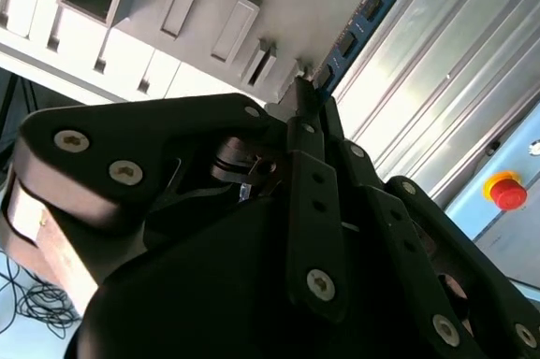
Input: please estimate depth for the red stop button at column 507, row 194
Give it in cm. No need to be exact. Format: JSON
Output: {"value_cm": 34}
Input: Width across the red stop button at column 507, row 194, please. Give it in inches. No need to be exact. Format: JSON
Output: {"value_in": 1}
